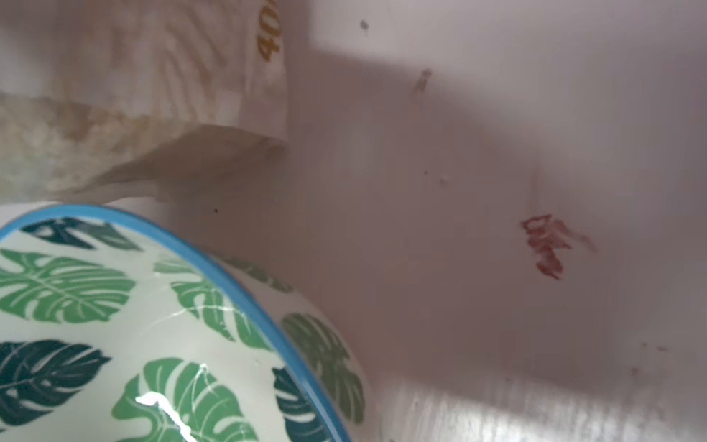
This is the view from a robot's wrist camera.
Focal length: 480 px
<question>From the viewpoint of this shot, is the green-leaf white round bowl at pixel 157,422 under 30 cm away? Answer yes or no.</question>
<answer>yes</answer>
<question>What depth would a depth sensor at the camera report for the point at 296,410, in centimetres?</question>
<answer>13.2</answer>
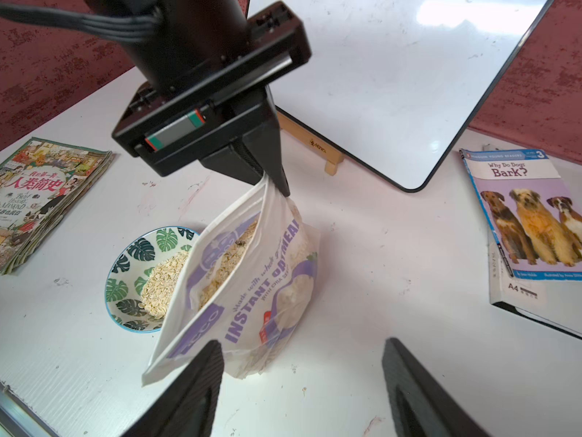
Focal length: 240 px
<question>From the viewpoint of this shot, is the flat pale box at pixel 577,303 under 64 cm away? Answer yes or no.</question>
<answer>yes</answer>
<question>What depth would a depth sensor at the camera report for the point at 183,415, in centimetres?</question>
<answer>6.9</answer>
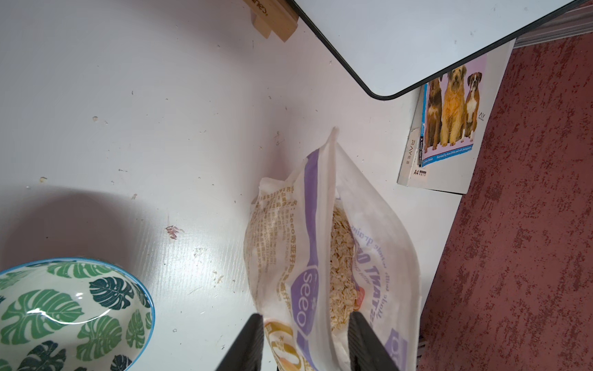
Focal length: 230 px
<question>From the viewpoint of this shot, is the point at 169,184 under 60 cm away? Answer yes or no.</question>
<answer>yes</answer>
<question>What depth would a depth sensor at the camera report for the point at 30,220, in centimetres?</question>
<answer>20.3</answer>
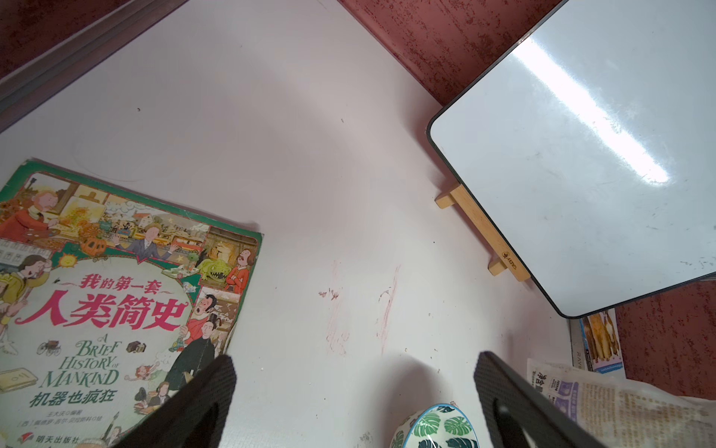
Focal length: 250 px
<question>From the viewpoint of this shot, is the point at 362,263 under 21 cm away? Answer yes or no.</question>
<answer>no</answer>
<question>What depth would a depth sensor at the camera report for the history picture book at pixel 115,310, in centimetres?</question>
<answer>20.1</answer>
